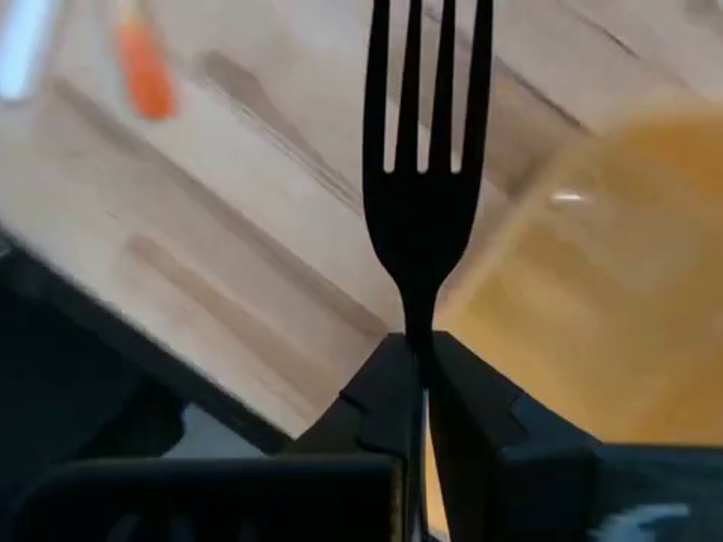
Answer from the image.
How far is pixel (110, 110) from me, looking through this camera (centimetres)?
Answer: 23.7 cm.
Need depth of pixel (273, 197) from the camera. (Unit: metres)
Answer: 0.241 m.
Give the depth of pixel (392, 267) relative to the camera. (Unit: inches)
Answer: 4.1 in.
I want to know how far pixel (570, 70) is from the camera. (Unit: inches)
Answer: 8.0 in.
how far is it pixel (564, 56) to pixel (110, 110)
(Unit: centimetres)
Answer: 21.0 cm.
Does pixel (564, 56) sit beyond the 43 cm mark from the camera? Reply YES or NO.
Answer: NO.
